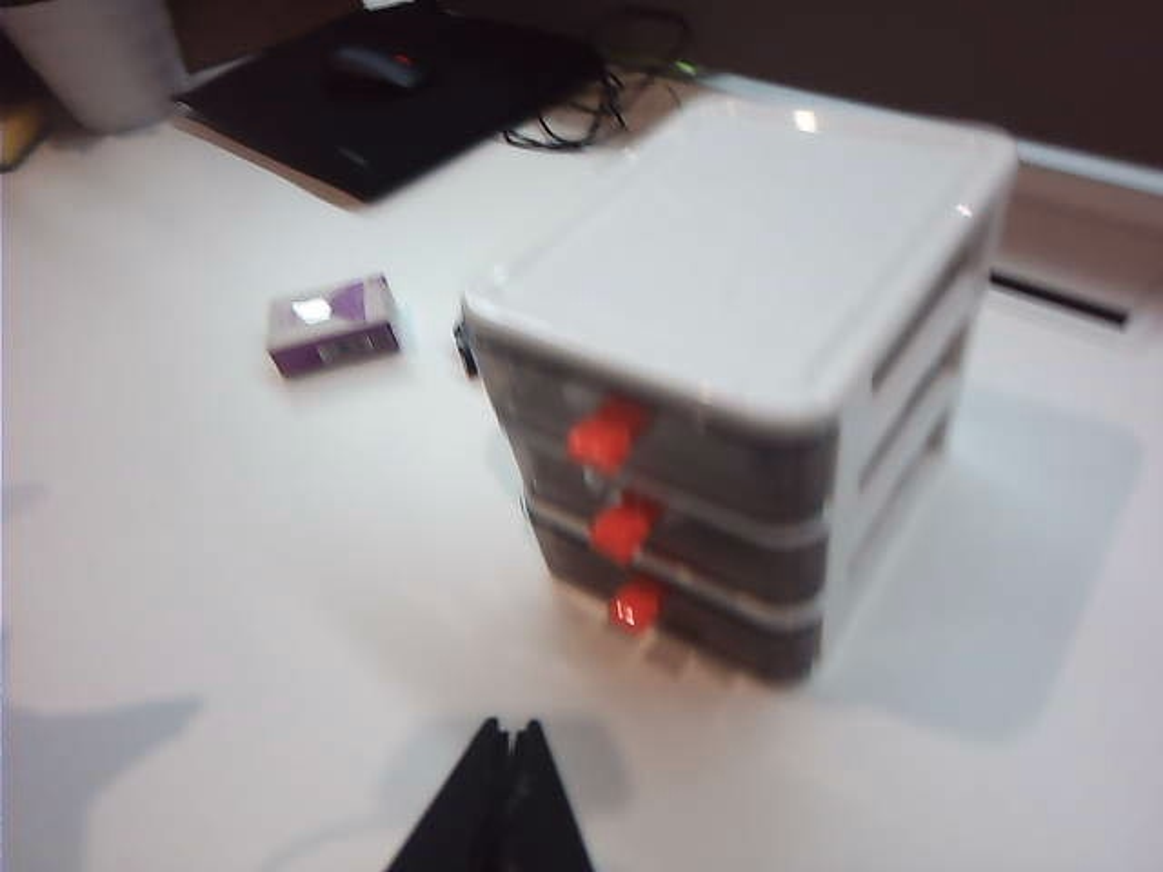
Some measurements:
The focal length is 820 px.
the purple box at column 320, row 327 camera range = 19.6 in
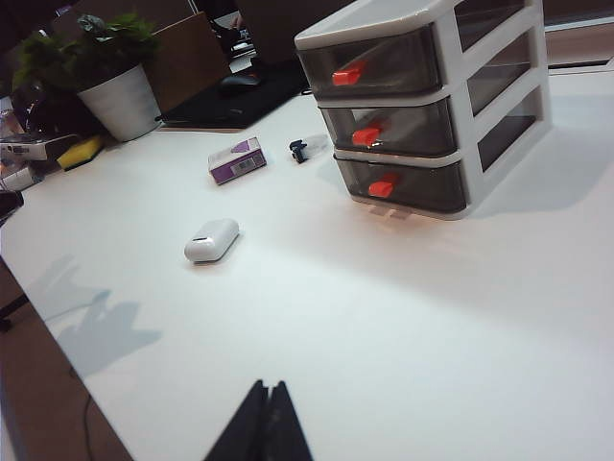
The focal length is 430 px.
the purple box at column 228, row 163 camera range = 22.6 in
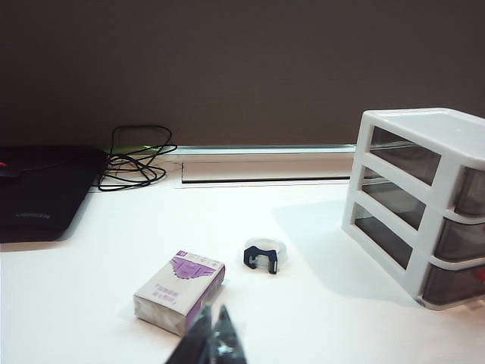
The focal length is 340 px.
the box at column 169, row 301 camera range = 11.6 in
